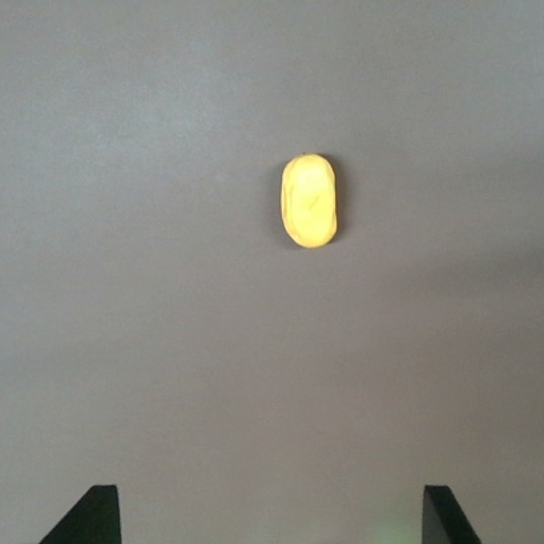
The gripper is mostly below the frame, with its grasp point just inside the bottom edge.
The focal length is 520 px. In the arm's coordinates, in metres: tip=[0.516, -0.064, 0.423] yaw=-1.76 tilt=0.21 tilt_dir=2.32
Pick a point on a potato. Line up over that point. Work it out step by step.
Potato: pixel (310, 201)
Spot straight below the gripper: (341, 283)
Gap right in the image ≈ -0.027 m
Gap up in the image ≈ 0.091 m
Image right, in the arm's axes = (cos(yaw), sin(yaw)) = (cos(-1.76), sin(-1.76)) = (-0.188, -0.982)
Image up, in the arm's axes = (-sin(yaw), cos(yaw)) = (0.982, -0.188)
Move = gap right × image right + gap up × image up = -0.027 × (-0.188, -0.982) + 0.091 × (0.982, -0.188) = (0.094, 0.009) m
New position = tip + move = (0.516, -0.064) + (0.094, 0.009) = (0.610, -0.055) m
Distance to move = √(0.094² + 0.009²) = 0.094 m
Lined up before moving (within 0.02 m)? 0.094 ≥ 0.02, so no
